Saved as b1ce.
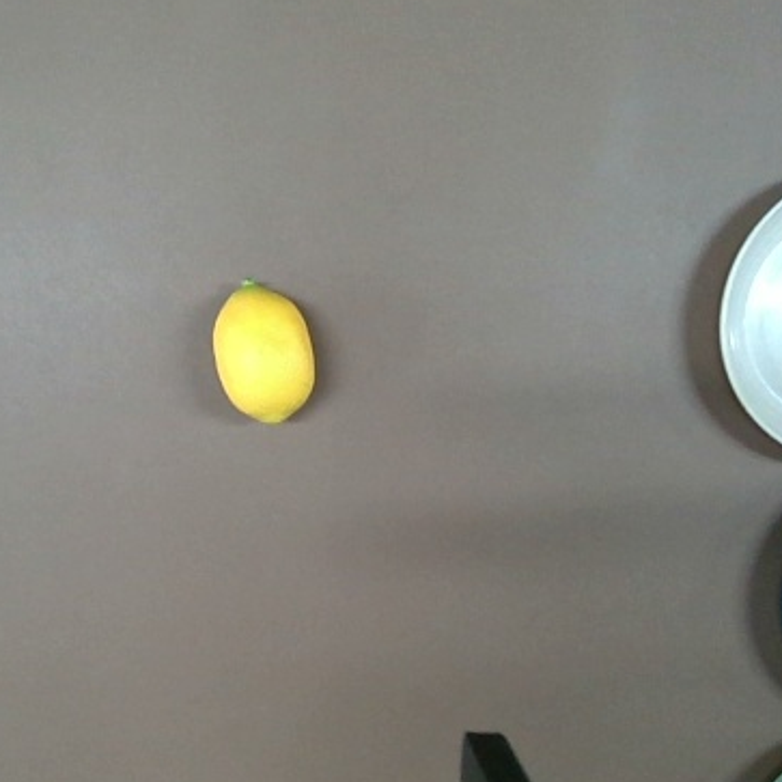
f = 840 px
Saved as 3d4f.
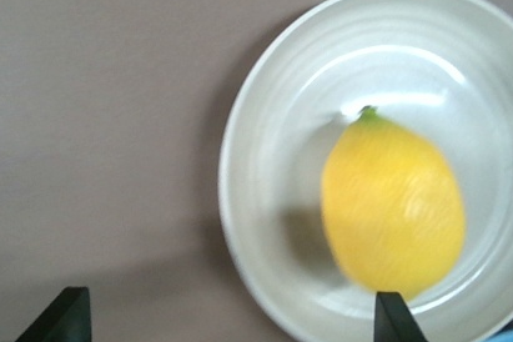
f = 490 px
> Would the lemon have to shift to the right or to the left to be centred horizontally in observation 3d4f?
Left.
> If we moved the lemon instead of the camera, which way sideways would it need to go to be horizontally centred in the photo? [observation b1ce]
Right.
